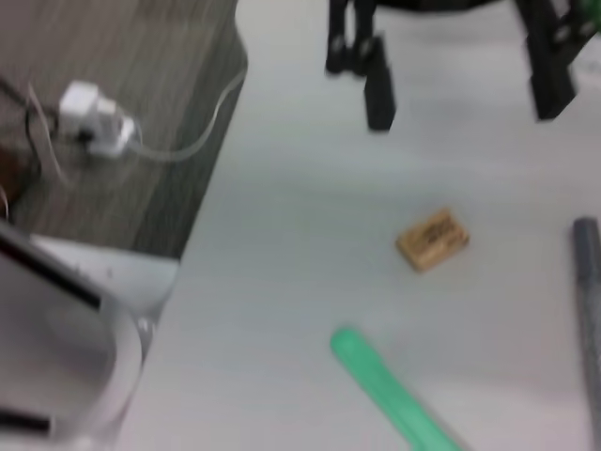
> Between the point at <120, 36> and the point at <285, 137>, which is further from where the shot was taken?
The point at <120, 36>
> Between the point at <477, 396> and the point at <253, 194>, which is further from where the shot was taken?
The point at <253, 194>
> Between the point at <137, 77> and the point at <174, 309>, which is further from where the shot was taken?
The point at <137, 77>
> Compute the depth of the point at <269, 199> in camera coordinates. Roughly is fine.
Roughly 33 cm
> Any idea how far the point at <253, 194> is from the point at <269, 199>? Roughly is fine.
Roughly 1 cm
